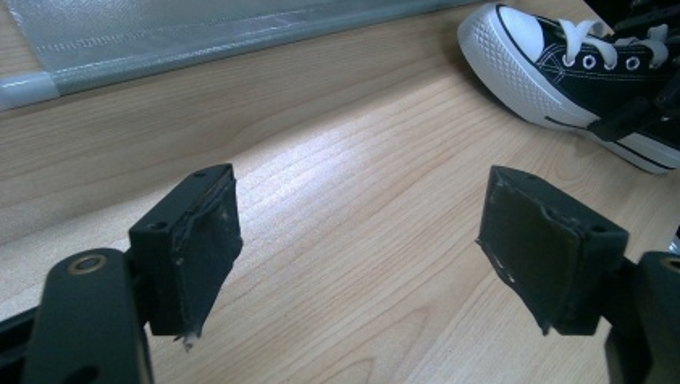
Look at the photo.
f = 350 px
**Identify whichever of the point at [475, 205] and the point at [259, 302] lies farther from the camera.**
The point at [475, 205]

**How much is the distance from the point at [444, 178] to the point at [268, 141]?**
Around 11.1 cm

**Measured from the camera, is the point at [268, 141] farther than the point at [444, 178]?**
No

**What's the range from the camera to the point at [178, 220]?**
Around 7.3 cm

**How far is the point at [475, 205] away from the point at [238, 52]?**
Around 17.1 cm

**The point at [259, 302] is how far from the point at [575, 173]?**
Around 26.7 cm

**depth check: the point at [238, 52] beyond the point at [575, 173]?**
No

